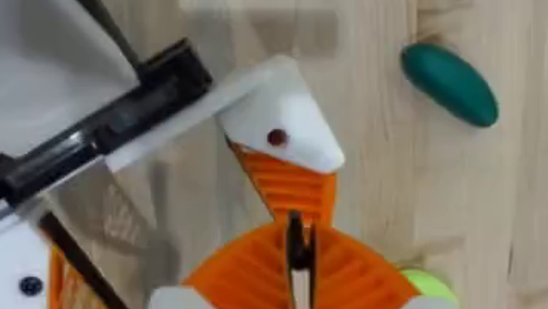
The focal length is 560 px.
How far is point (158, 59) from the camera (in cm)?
21.7
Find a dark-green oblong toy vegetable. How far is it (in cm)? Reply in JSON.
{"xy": [448, 83], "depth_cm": 40.9}
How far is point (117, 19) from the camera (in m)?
0.385
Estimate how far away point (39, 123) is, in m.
0.197
